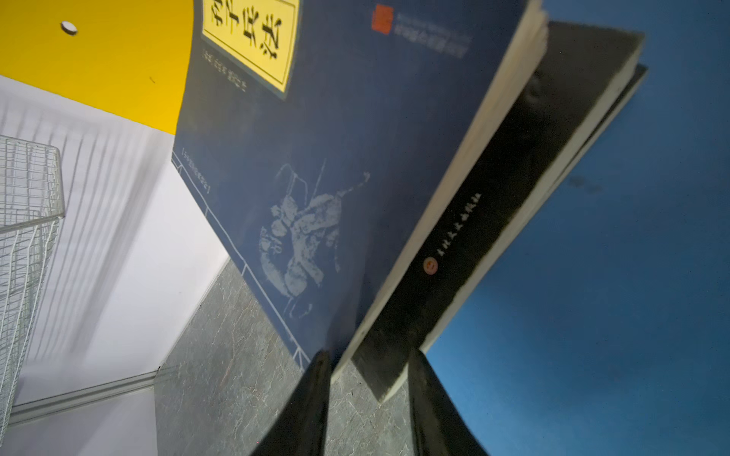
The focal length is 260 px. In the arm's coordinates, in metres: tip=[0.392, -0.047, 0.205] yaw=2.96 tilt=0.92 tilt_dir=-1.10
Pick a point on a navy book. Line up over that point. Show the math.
Navy book: at (340, 114)
Going straight down, the gripper lands at: (380, 359)
Gap right in the image ≈ 0.009 m, ignoring height (the point only appears left of the landing spot because of the viewpoint)
Gap up in the image ≈ 0.081 m
Image right, in the arm's axes = (cos(yaw), sin(yaw)) = (cos(2.96), sin(2.96)) = (-0.984, 0.181)
Image up, in the arm's axes = (-sin(yaw), cos(yaw)) = (-0.181, -0.984)
Move = gap right · image right + gap up · image up = 0.009 · (-0.984, 0.181) + 0.081 · (-0.181, -0.984) = (-0.024, -0.078) m
Target = tip + move = (0.392, -0.047) + (-0.024, -0.078) = (0.368, -0.125) m
Length of the move = √((-0.024)² + (-0.078)²) = 0.082 m
Lined up before moving (within 0.02 m)? 0.082 ≥ 0.02, so no
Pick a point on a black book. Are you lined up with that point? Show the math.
Black book: at (586, 78)
Going straight down, the gripper lands at: (380, 359)
Gap right in the image ≈ 0.075 m
Gap up in the image ≈ 0.083 m
Image right, in the arm's axes = (cos(yaw), sin(yaw)) = (cos(2.96), sin(2.96)) = (-0.984, 0.181)
Image up, in the arm's axes = (-sin(yaw), cos(yaw)) = (-0.181, -0.984)
Move = gap right · image right + gap up · image up = 0.075 · (-0.984, 0.181) + 0.083 · (-0.181, -0.984) = (-0.089, -0.068) m
Target = tip + move = (0.392, -0.047) + (-0.089, -0.068) = (0.303, -0.115) m
Length of the move = √((-0.089)² + (-0.068)²) = 0.112 m
Lined up (within 0.02 m)? 0.112 ≥ 0.02, so no
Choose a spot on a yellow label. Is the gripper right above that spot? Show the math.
Yellow label: at (252, 27)
Going straight down, the gripper lands at: (380, 359)
Gap right in the image ≈ -0.041 m
Gap up in the image ≈ 0.139 m
Image right, in the arm's axes = (cos(yaw), sin(yaw)) = (cos(2.96), sin(2.96)) = (-0.984, 0.181)
Image up, in the arm's axes = (-sin(yaw), cos(yaw)) = (-0.181, -0.984)
Move = gap right · image right + gap up · image up = -0.041 · (-0.984, 0.181) + 0.139 · (-0.181, -0.984) = (0.015, -0.144) m
Target = tip + move = (0.392, -0.047) + (0.015, -0.144) = (0.407, -0.191) m
Length of the move = √(0.015² + (-0.144)²) = 0.145 m
Lined up (within 0.02 m)? 0.145 ≥ 0.02, so no
